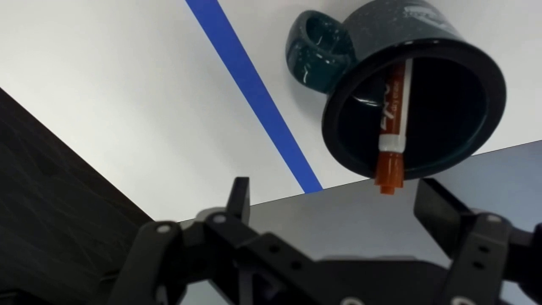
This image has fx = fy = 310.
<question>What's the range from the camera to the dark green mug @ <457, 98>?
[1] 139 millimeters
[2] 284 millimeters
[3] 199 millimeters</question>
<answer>[3]</answer>
